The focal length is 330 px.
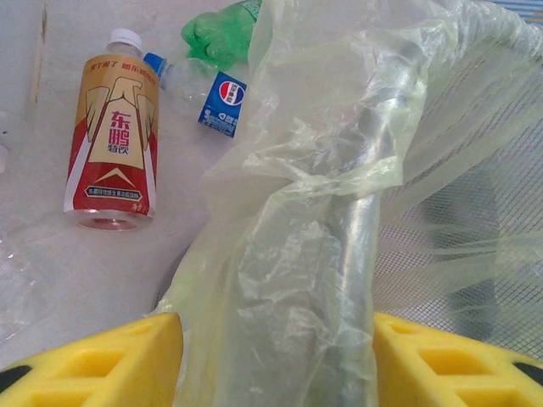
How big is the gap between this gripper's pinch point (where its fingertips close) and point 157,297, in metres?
0.240

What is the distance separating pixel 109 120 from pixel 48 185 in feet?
0.280

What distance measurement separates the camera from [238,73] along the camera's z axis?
41.7cm

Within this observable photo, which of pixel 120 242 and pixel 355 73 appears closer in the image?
pixel 355 73

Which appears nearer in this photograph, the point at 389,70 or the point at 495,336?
the point at 389,70

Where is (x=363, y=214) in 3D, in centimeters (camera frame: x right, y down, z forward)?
(2.3, 0.2, 7.9)

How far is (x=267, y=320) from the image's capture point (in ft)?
0.242

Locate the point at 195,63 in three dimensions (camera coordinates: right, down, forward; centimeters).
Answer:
(-8.1, -16.2, 37.9)

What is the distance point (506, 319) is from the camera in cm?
23.2

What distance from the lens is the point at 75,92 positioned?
31.5 cm

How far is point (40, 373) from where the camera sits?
0.061 m

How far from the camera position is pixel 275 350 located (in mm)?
73

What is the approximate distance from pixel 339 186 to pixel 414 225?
0.224m

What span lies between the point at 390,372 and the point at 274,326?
2.6 cm

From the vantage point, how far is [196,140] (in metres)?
0.364

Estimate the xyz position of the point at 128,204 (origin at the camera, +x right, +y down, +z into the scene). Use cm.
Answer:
(-10.4, 0.0, 25.0)

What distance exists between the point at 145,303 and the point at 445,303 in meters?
0.253

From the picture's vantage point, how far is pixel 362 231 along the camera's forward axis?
7.8 centimetres

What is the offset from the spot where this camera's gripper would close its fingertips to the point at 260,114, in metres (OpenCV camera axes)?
(-0.002, -0.062, 0.006)

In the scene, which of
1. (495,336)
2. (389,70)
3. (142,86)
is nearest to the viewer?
(389,70)

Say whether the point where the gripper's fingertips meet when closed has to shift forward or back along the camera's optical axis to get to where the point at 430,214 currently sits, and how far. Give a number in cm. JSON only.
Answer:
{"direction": "forward", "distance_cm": 17.6}

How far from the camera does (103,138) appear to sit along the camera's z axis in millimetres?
253

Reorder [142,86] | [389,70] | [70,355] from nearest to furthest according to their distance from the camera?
[70,355], [389,70], [142,86]

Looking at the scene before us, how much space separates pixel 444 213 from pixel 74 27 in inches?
15.23

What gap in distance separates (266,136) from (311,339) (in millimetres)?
54

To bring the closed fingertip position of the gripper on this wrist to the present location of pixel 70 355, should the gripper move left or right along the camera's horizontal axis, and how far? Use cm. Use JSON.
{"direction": "left", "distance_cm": 4.1}

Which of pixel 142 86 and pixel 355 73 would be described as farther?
pixel 142 86
